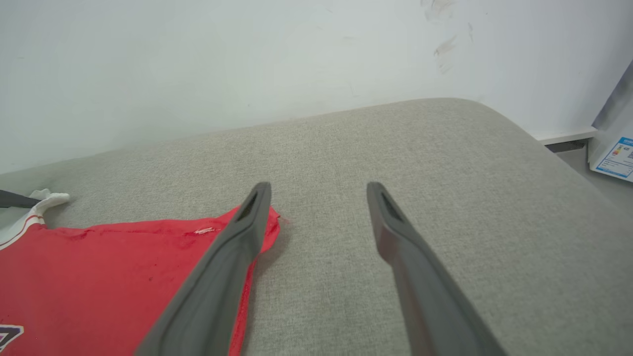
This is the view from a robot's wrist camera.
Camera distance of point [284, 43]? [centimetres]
I'd say 47.5 cm.
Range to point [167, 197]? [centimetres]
About 27.3 cm.
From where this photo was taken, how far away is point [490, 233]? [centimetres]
Somewhere near 19.6 cm.
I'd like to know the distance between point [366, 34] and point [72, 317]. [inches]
I'd say 22.6 in.
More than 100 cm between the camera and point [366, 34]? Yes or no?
No
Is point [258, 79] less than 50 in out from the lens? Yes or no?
Yes
